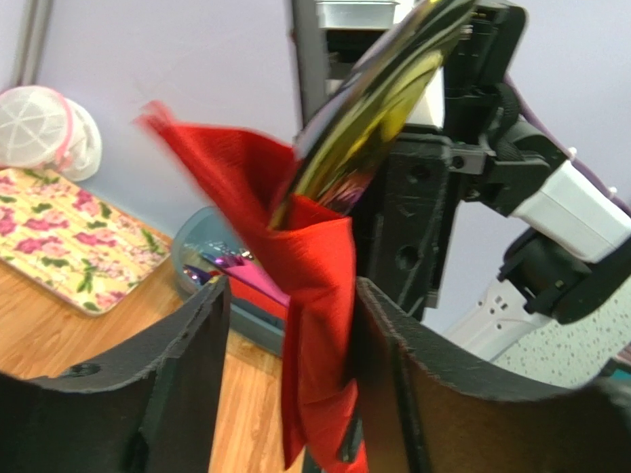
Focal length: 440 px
| the shiny gold-tinted utensil at pixel (x=366, y=112) horizontal side vs hand | right |
| the napkin at pixel (x=311, y=290) z distance from camera (meters) | 0.117 |
| fingertip plane to the shiny gold-tinted utensil at pixel (x=366, y=112) (meters) | 0.022 |
